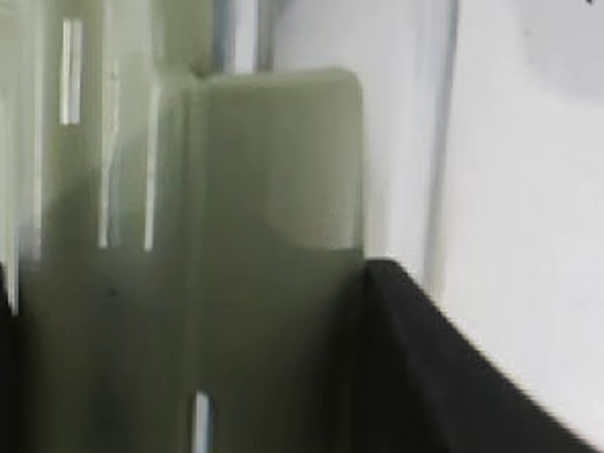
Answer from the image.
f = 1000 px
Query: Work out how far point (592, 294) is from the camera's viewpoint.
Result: 0.245 metres.
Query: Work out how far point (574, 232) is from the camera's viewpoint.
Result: 0.247 metres.
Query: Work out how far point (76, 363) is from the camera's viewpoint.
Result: 0.103 metres.
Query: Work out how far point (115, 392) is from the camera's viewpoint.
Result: 0.100 metres.
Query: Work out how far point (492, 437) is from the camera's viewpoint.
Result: 0.085 metres.
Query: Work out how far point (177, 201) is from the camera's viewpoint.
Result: 0.091 metres.
